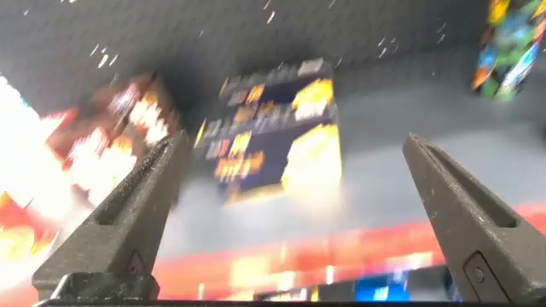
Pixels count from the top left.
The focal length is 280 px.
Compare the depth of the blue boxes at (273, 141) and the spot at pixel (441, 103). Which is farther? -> The spot at pixel (441, 103).
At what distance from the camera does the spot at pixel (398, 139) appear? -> 40.3 centimeters.
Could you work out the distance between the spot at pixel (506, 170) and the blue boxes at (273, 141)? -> 27.3 centimeters.
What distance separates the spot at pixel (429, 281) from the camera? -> 61.3 centimeters.
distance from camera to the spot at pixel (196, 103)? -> 51.9 centimeters.
